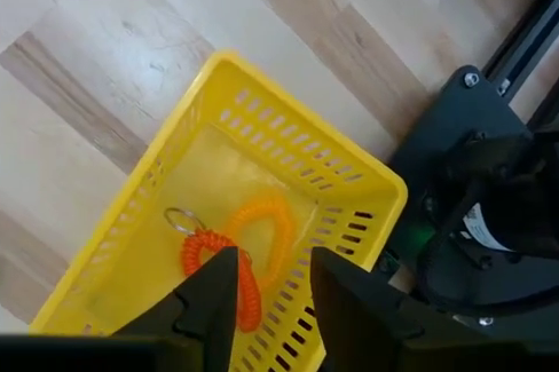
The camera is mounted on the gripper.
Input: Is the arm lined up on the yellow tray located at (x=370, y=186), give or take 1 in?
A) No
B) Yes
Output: A
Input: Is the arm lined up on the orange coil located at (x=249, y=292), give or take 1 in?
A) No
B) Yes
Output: A
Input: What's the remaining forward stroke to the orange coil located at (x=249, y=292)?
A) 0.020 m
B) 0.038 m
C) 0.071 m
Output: C
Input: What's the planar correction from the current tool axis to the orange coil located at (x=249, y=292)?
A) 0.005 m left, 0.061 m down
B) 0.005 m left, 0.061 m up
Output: A
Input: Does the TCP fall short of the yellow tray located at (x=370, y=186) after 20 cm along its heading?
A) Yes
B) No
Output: B
